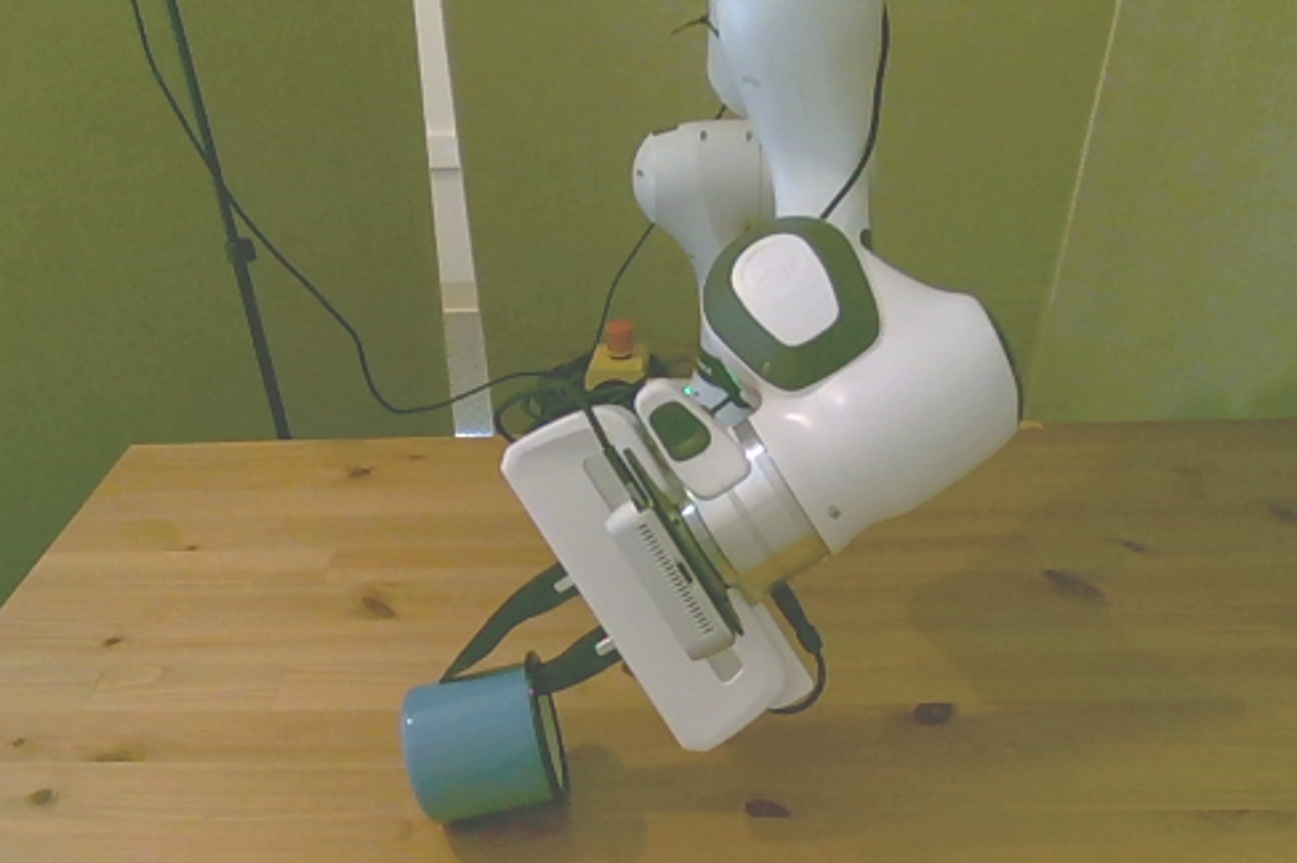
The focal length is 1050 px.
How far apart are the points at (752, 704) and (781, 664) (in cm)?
2.7
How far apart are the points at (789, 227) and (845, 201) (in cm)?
15.2
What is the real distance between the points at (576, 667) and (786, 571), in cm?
12.8
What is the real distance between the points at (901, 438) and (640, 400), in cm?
13.0
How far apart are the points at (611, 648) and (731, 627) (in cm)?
6.7
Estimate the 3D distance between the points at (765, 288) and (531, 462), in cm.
15.2
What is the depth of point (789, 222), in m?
0.56
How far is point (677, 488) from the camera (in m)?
0.55
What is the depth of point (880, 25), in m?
0.63
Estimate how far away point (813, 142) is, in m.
0.68
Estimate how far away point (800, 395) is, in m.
0.53
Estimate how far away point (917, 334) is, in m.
0.52
